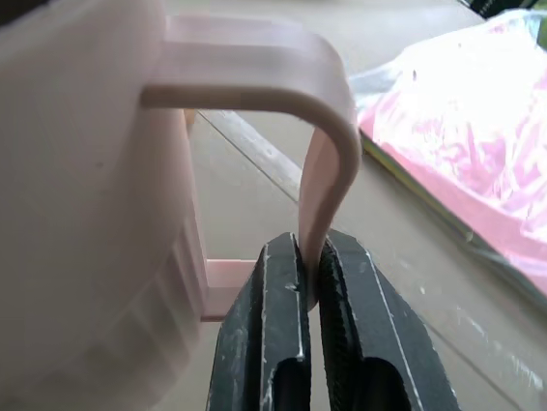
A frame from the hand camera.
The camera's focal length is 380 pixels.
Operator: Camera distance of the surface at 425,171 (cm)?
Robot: 26.7cm
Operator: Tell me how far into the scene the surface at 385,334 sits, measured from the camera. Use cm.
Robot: 6.2cm
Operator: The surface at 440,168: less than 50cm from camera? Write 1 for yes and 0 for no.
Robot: 1
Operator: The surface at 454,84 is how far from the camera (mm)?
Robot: 311mm
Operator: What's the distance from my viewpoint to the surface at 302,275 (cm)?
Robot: 7.6cm
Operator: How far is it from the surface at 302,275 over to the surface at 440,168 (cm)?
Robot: 22.7cm
